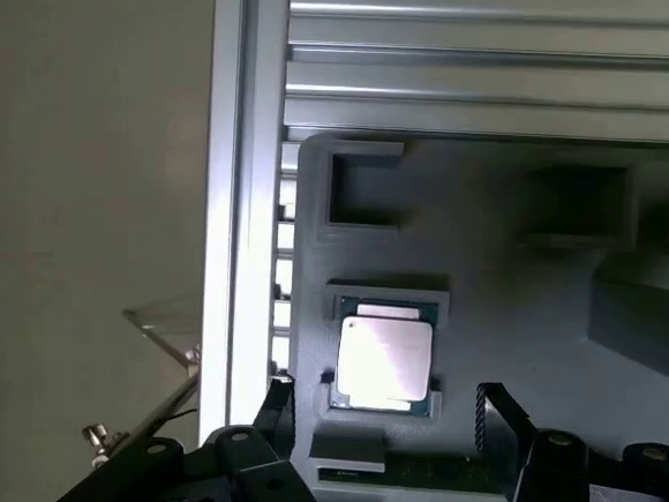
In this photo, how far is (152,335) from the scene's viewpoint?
2.918 feet

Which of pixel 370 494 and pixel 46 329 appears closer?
pixel 370 494

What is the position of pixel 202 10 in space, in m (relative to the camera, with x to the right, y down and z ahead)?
(-0.298, -0.540, 1.017)

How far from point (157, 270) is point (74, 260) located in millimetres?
203

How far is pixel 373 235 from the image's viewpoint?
0.607ft

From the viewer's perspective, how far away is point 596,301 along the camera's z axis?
208mm

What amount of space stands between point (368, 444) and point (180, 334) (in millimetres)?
906

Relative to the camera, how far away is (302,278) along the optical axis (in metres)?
0.22

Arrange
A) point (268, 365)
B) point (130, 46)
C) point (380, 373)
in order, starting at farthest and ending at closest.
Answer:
point (130, 46) → point (268, 365) → point (380, 373)

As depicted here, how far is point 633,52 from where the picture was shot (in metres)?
0.21

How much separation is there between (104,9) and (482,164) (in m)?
1.13

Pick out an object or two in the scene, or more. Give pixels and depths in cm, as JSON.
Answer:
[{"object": "cpu", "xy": [384, 360], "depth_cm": 20.4}]

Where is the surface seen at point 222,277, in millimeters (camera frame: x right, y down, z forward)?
(-56, 13, 227)

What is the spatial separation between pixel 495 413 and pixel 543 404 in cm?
11.5

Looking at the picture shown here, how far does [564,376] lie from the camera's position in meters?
0.22

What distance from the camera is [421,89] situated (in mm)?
219

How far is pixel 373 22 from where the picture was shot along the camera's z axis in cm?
21.9

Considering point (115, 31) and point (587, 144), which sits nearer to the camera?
point (587, 144)
